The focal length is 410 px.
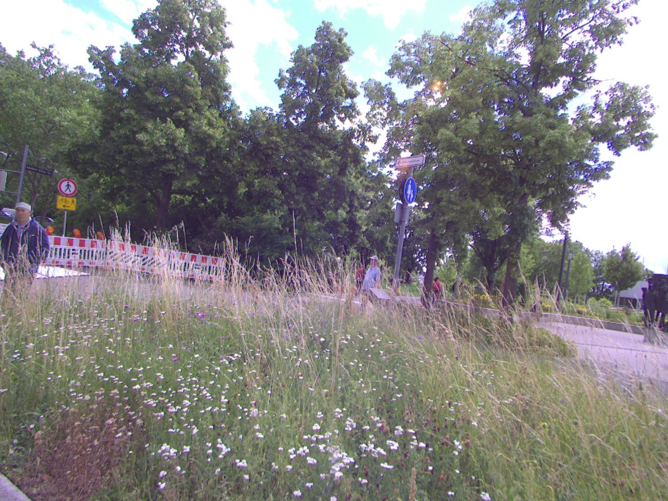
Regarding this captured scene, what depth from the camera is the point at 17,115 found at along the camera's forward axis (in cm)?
2905

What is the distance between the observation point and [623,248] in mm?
31393

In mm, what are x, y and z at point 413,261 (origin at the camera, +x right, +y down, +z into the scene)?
(9806, 1362, 50224)

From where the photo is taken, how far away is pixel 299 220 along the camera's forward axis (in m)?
20.5

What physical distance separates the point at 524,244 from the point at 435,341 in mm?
7396

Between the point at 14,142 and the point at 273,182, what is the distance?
24.6 meters

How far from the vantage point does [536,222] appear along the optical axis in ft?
38.2

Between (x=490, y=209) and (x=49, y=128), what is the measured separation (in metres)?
35.7

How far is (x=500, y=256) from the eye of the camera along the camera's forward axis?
90.0 ft

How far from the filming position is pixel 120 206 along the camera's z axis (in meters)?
22.3

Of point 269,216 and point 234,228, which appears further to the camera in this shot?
point 234,228

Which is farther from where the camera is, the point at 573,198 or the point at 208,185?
the point at 208,185

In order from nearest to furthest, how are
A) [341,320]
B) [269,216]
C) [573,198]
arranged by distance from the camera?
1. [341,320]
2. [573,198]
3. [269,216]

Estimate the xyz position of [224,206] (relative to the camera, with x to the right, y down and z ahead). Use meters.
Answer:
(-5.43, -2.06, 20.59)

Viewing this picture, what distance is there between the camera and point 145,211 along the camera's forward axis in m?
21.0

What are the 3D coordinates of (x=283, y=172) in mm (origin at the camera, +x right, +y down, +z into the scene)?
(-2186, -3240, 18025)

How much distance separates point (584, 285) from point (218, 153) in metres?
38.7

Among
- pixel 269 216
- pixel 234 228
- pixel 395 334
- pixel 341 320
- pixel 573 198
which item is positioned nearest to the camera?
pixel 341 320

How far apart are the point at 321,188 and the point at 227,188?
17.8ft

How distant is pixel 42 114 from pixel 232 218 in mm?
20205

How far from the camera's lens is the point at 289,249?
718 inches

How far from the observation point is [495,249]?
1062 inches

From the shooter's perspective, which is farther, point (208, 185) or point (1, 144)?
point (1, 144)
